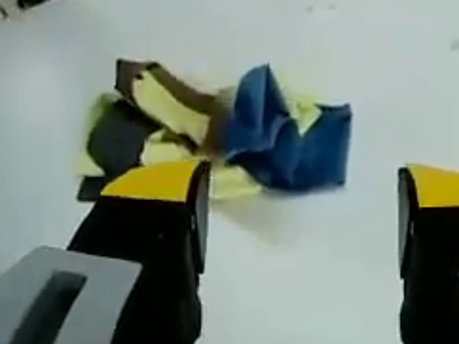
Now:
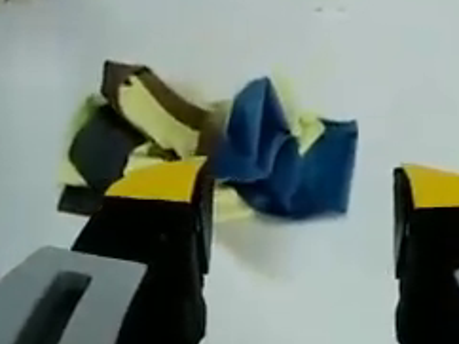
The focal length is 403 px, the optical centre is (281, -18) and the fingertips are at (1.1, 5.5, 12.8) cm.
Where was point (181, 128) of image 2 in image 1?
[191, 114]
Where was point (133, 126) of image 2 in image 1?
[147, 116]
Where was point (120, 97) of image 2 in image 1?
[134, 91]
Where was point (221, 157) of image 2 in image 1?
[230, 132]
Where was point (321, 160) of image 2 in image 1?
[319, 140]
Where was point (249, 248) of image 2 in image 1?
[253, 219]
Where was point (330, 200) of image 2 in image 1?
[329, 174]
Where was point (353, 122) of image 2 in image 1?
[346, 106]
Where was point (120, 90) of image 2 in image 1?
[133, 84]
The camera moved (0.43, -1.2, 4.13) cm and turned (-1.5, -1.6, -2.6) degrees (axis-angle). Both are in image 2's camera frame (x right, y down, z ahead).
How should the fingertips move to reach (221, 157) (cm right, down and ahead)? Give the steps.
Match in image 1: (230, 132)
Lens distortion: too large to triangulate
Depth ≈ 24.6 cm
Right of the camera ≈ -4.0 cm
Down from the camera ≈ 11.5 cm
Offset = (right, down, depth) - fingertips = (-4.0, 11.5, 24.6) - (1.1, 5.5, 12.8) = (-5.1, 6.0, 11.8) cm
Is that point where the fingertips would close? no
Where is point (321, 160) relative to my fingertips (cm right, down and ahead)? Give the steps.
Match in image 1: (319, 140)
Lens distortion: too large to triangulate
Depth ≈ 32.1 cm
Right of the camera ≈ 3.4 cm
Down from the camera ≈ 15.3 cm
Offset = (right, down, depth) - fingertips = (3.4, 15.3, 32.1) - (1.1, 5.5, 12.8) = (2.3, 9.8, 19.3) cm
Is that point where the fingertips would close? no
